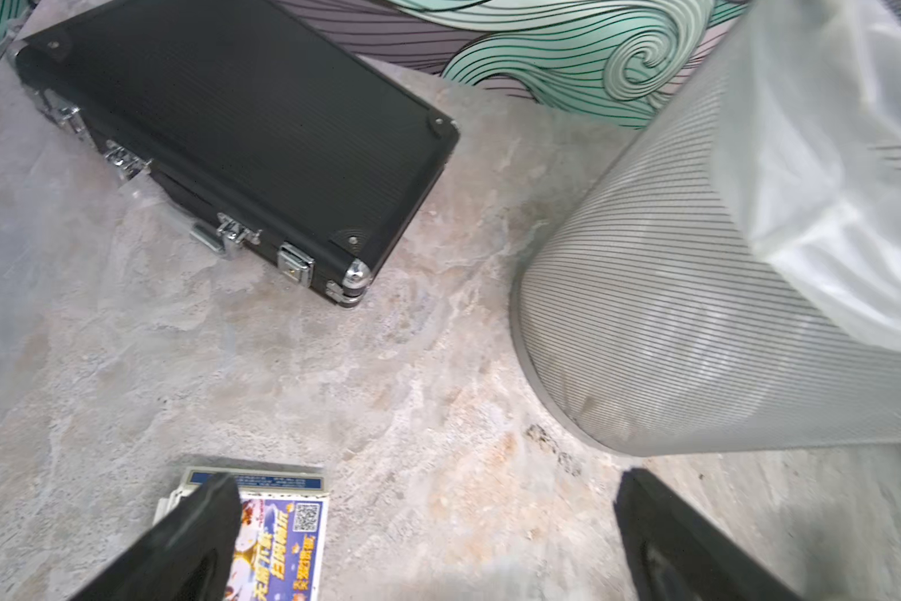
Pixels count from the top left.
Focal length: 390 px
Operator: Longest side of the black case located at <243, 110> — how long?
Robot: 29.8cm
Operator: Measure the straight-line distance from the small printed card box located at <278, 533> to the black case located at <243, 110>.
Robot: 28.5cm
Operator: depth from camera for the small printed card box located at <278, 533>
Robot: 23.8cm
